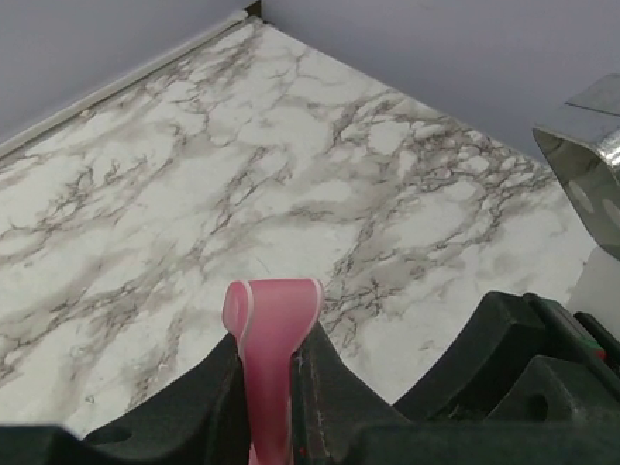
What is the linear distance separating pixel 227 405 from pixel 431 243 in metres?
0.432

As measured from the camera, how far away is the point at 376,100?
2.083ft

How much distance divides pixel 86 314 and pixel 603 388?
1.381 feet

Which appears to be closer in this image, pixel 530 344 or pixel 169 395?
pixel 169 395

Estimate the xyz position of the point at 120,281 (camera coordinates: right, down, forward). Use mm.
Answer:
(-164, 42, 474)

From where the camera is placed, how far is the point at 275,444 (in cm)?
11.6

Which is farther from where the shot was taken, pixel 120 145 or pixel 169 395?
pixel 120 145

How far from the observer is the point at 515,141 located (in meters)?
0.617

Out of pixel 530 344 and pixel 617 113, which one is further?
pixel 530 344

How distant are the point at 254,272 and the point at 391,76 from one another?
354 millimetres

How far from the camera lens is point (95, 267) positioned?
1.588 ft

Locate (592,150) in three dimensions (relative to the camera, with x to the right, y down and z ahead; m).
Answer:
(0.060, -0.017, 0.118)

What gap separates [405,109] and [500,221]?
0.181m

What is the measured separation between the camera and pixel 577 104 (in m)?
0.136

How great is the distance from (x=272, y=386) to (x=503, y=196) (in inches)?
18.74

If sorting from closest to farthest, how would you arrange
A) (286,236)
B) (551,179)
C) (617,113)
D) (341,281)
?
(617,113) < (341,281) < (286,236) < (551,179)

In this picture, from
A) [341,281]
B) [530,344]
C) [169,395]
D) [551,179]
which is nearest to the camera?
[169,395]

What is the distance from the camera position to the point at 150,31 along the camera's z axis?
2.239 feet

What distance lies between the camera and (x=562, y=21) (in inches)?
20.60

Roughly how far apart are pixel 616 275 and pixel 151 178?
0.480 metres

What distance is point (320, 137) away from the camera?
593 mm

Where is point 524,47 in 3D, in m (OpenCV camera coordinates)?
(0.214, -0.184, 0.562)

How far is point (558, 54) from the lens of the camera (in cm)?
54.2
